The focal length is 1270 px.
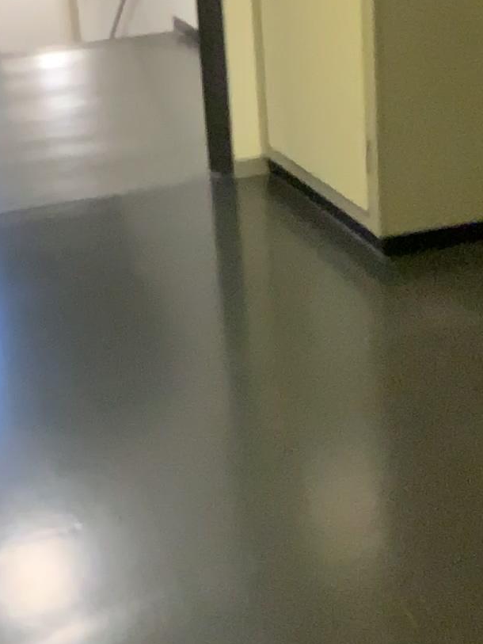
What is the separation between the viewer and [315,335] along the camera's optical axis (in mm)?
3735

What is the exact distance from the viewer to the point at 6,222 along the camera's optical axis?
4.94 metres

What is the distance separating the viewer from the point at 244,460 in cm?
305

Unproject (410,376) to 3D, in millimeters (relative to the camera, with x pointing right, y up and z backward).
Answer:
(451, -147, -3445)

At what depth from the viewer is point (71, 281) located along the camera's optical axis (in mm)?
4270

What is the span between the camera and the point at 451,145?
13.6ft

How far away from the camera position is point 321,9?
14.2ft

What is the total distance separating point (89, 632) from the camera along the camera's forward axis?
2.45 metres

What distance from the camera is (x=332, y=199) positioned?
4.63m

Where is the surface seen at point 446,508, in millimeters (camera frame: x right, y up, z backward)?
(441, -401, -2794)

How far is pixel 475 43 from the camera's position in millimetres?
4057

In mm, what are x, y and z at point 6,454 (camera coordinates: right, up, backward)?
(-588, -331, -3168)
